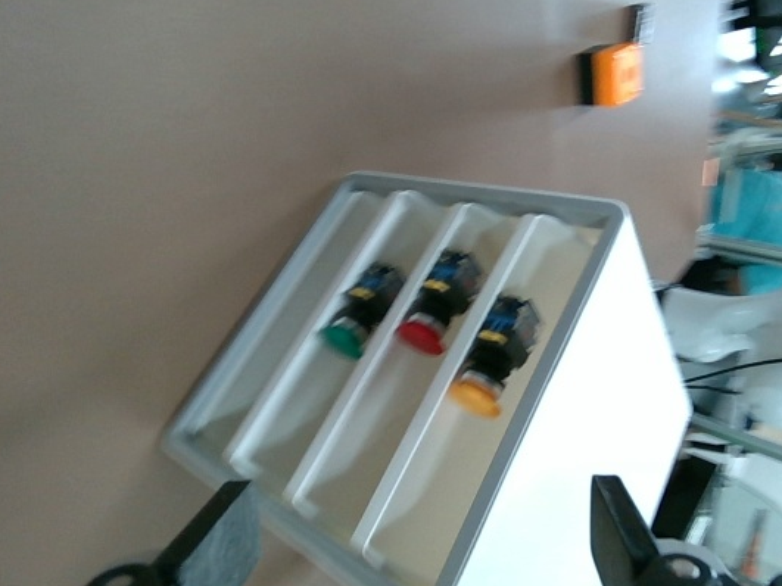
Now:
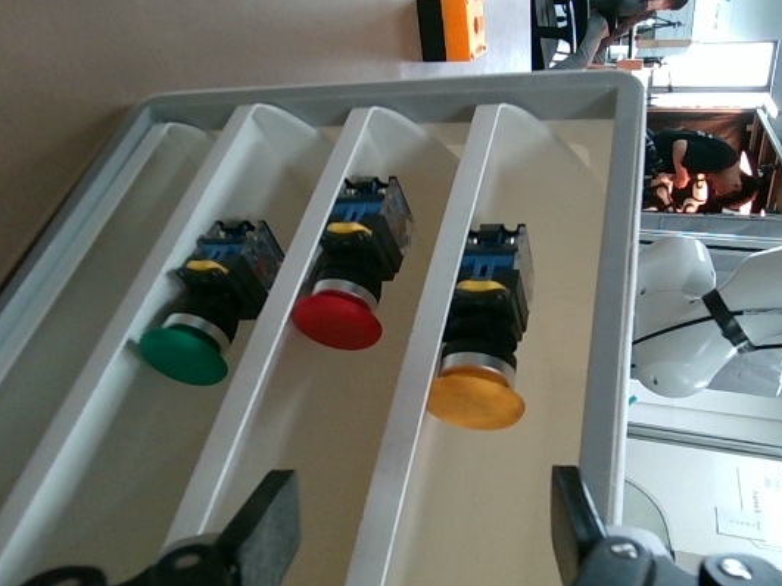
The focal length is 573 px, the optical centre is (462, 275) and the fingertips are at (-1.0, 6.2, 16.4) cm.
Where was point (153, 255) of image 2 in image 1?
[334, 281]
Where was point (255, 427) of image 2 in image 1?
[367, 390]
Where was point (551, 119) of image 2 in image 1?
[575, 225]
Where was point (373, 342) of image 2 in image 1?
[439, 353]
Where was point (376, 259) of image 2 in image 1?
[448, 304]
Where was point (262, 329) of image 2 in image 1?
[377, 337]
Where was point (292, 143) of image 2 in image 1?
[425, 214]
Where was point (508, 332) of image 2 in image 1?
[505, 364]
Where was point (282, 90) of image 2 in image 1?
[421, 182]
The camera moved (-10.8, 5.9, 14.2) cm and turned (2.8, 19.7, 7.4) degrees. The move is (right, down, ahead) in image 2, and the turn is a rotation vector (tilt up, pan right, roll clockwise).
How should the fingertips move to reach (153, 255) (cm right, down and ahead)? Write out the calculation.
Same point in image 1: (334, 281)
Lens distortion: small
Without the rotation = (334, 281) rotated by (-2.8, -19.7, -7.4) degrees = (104, 346)
Shift in y = 346 - 255 = 91 px
Pixels from centre = 346 - 275 = 71 px
Depth = (focal length * move down - pixels from centre * move ahead) / shift = (573 * 5.9 - 71 * 14.2) / 91 = (3380.7 - 1008.2) / 91 = 2372.5 / 91 = 26.1 cm
Right of the camera = (x - centre x) * depth / focal length = (153 - 462) * 26.1 / 573 = -14.1 cm
Down from the camera = (y - centre y) * depth / focal length = (255 - 275) * 26.1 / 573 = -0.9 cm
From the fingertips = (right, down, depth) - fingertips = (-14.1, -0.9, 26.1) - (-1.0, 6.2, 16.4) = (-13.1, -7.1, 9.7) cm
If I closed now, would that point be between the fingertips? no
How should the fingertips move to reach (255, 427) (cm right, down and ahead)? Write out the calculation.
Same point in image 1: (367, 390)
Lens distortion: small
Without the rotation = (367, 390) rotated by (-2.8, -19.7, -7.4) degrees = (162, 463)
Shift in x = 162 - 255 = -93 px
Pixels from centre = 162 - 462 = -300 px
Depth = (focal length * move right - pixels from centre * move ahead) / shift = (573 * (-10.8) - (-300) * 14.2) / (-93) = (-6188.4 - (-4260)) / (-93) = -1928.4 / (-93) = 20.7 cm
Right of the camera = (x - centre x) * depth / focal length = (255 - 462) * 20.7 / 573 = -7.5 cm
Down from the camera = (y - centre y) * depth / focal length = (427 - 275) * 20.7 / 573 = 5.5 cm
From the fingertips = (right, down, depth) - fingertips = (-7.5, 5.5, 20.7) - (-1.0, 6.2, 16.4) = (-6.5, -0.7, 4.3) cm
If I closed now, would that point be between the fingertips? no
